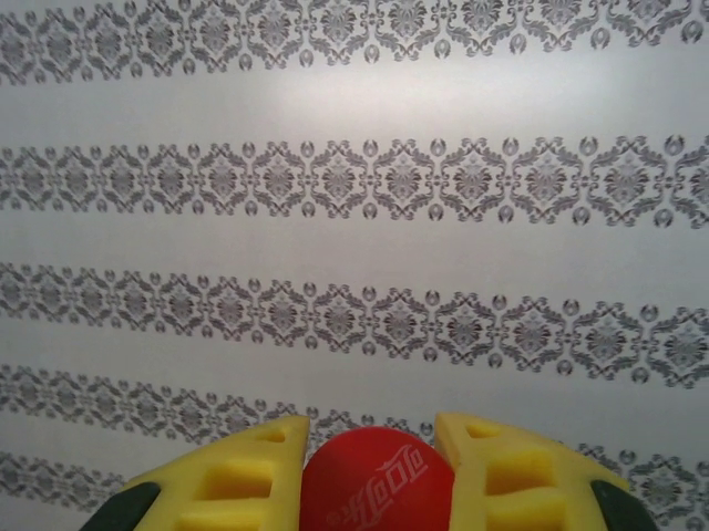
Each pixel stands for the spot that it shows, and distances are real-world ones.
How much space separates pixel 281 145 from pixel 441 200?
157 mm

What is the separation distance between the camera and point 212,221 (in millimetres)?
443

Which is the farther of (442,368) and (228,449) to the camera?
(442,368)

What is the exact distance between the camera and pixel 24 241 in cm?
50.7

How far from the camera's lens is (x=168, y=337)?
48.6 cm

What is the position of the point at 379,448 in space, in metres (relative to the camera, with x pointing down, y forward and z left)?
(0.034, 0.083, -0.005)

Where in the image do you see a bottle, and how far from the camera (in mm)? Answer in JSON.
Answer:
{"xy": [376, 487], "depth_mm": 77}

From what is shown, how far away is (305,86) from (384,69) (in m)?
0.074

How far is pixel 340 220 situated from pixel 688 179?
282 millimetres

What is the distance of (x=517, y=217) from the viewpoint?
1.212 ft

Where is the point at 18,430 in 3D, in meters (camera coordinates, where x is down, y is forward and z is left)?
(0.216, 0.578, 0.451)

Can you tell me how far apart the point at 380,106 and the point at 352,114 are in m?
0.026

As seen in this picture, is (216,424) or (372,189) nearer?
(372,189)

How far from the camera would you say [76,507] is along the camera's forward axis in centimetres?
58.1

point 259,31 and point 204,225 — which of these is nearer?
point 259,31

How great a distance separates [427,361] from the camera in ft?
1.365

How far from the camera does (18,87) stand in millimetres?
466

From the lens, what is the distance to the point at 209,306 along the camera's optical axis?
0.464 meters
